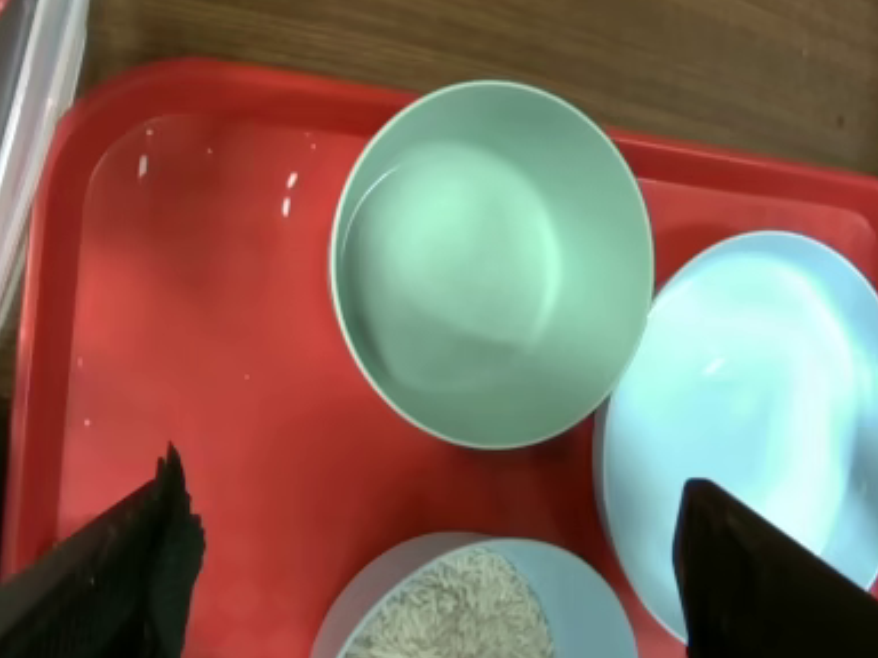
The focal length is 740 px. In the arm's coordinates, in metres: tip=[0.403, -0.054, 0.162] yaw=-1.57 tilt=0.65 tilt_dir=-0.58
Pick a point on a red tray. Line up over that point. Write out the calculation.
Red tray: at (186, 355)
Where the gripper would land: (239, 385)
Offset right in the picture ≈ -0.017 m
Offset up in the picture ≈ 0.010 m
Picture right, in the arm's axes = (cos(yaw), sin(yaw)) = (cos(-1.57), sin(-1.57)) = (0.001, -1.000)
Picture up, in the arm's axes = (-sin(yaw), cos(yaw)) = (1.000, 0.001)
Move = offset right × picture right + offset up × picture up = -0.017 × (0.001, -1.000) + 0.010 × (1.000, 0.001) = (0.010, 0.017) m
Goal = tip + move = (0.403, -0.054) + (0.010, 0.017) = (0.413, -0.037) m
Distance to move = √(0.010² + 0.017²) = 0.01972 m
Already lined up (within 0.02 m)? 0.01972 < 0.02, so yes
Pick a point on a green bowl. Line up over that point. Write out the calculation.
Green bowl: at (490, 243)
Where the gripper would land: (239, 385)
Offset right in the picture ≈ 0.095 m
Offset up in the picture ≈ 0.053 m
Picture right, in the arm's axes = (cos(yaw), sin(yaw)) = (cos(-1.57), sin(-1.57)) = (0.001, -1.000)
Picture up, in the arm's axes = (-sin(yaw), cos(yaw)) = (1.000, 0.001)
Move = offset right × picture right + offset up × picture up = 0.095 × (0.001, -1.000) + 0.053 × (1.000, 0.001) = (0.053, -0.095) m
Goal = tip + move = (0.403, -0.054) + (0.053, -0.095) = (0.456, -0.149) m
Distance to move = √(0.053² + (-0.095)²) = 0.109 m
Already lined up (within 0.02 m)? 0.109 ≥ 0.02, so no
